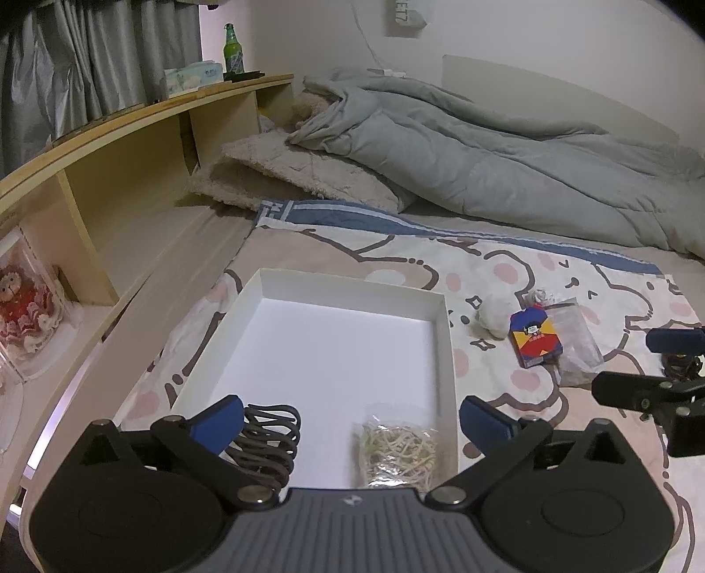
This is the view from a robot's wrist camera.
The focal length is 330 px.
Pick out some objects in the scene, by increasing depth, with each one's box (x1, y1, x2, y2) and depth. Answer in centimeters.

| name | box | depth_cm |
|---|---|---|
| black cable bundle | [225, 404, 301, 493] | 27.9 |
| clear plastic bag | [359, 416, 438, 496] | 29.1 |
| clear plastic bag | [545, 298, 604, 387] | 37.2 |
| white open box | [172, 269, 458, 488] | 42.7 |
| white fluffy ball | [478, 294, 517, 339] | 43.2 |
| beige fluffy pillow | [292, 90, 333, 129] | 64.6 |
| gray comforter | [289, 69, 705, 258] | 65.8 |
| beige fluffy pillow | [187, 130, 405, 213] | 66.7 |

